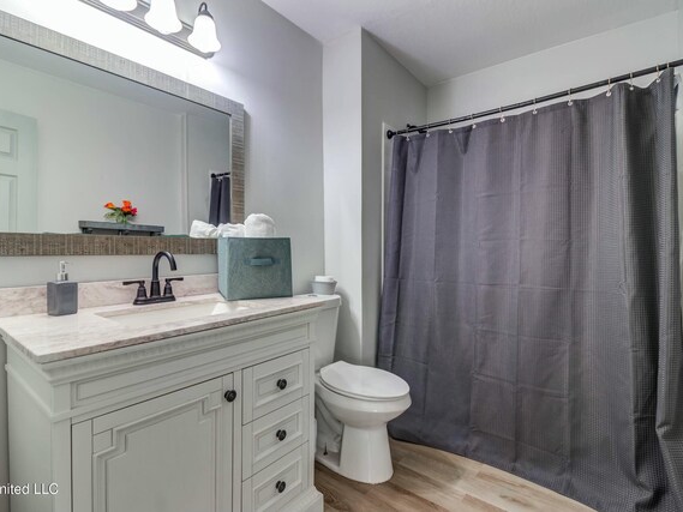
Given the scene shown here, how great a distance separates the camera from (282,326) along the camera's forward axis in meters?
1.24

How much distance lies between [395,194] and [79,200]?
1588mm

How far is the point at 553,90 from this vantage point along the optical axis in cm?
213

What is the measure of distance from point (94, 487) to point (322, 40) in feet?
7.67

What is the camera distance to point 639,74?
1.47m

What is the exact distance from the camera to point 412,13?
1.83 m

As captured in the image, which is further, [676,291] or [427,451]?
[427,451]

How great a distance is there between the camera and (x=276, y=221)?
1.85 m

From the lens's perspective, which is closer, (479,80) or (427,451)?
(427,451)

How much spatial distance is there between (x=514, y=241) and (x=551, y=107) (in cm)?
68

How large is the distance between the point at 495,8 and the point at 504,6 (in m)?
0.05

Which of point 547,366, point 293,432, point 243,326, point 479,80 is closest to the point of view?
point 243,326

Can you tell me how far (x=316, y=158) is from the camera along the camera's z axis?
2090 millimetres

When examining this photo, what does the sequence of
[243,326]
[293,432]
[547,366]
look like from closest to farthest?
[243,326] < [293,432] < [547,366]

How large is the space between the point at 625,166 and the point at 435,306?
110cm

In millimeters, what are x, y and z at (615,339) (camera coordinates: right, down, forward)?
(1224, 376, 1531)

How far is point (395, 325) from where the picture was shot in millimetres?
2105

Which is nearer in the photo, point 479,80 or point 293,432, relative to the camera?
point 293,432

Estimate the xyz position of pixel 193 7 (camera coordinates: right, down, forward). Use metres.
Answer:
(-0.65, -1.09, 1.48)

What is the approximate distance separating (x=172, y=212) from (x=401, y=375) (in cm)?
157

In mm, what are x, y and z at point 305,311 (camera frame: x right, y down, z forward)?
(-141, 215, 1319)

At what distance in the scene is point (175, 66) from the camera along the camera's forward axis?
4.69 feet

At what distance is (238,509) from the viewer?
1098mm
